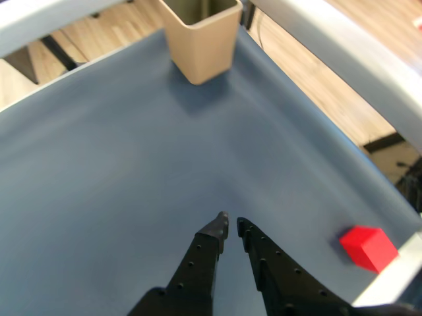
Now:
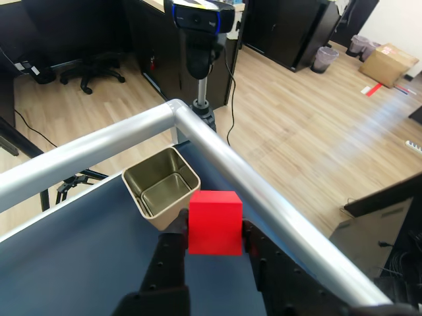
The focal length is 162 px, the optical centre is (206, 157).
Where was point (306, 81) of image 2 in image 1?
[352, 6]
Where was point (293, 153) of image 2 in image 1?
[320, 88]
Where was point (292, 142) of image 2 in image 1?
[321, 76]
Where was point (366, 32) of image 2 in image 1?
out of view
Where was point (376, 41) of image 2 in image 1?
out of view
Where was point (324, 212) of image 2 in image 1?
hidden
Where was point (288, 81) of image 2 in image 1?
out of view
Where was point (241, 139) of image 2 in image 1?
hidden
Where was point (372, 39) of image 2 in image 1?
out of view
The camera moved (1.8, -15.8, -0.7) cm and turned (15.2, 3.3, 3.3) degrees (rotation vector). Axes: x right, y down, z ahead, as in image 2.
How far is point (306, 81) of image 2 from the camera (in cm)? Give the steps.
Same point in image 1: (352, 6)
Lens distortion: too large to triangulate
Estimated depth ≈ 158.1 cm
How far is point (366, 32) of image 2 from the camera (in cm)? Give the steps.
Same point in image 1: out of view, so can't triangulate
Estimated depth ≈ 185.5 cm
